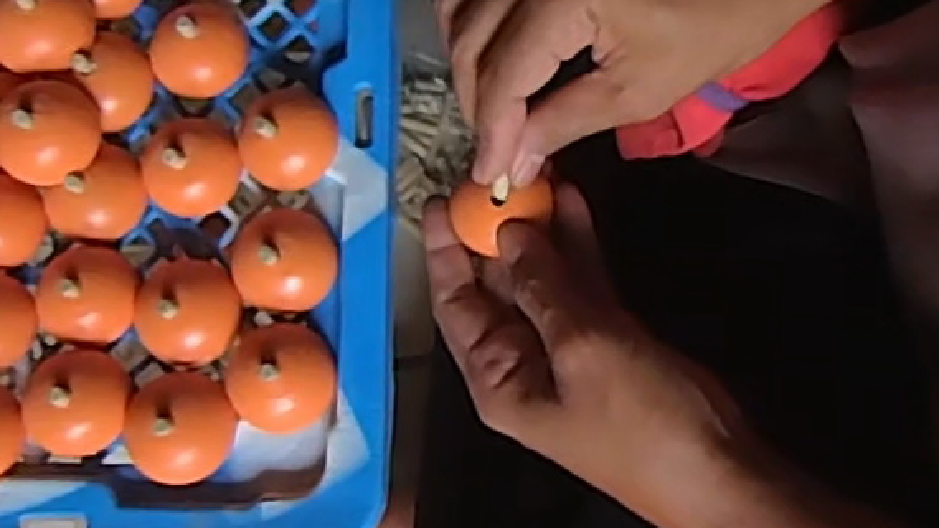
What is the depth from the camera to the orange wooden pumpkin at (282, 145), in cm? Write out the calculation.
Opposite edges: (289, 87), (289, 192)
True size across the view ≈ 3.9 cm
Size in pixels = 192 - 87 = 105 px
Focal length ≈ 1060 px
Distance from the camera = focal length · true size / size in pixels = 1060 · 3.9 / 105 = 39.4 cm
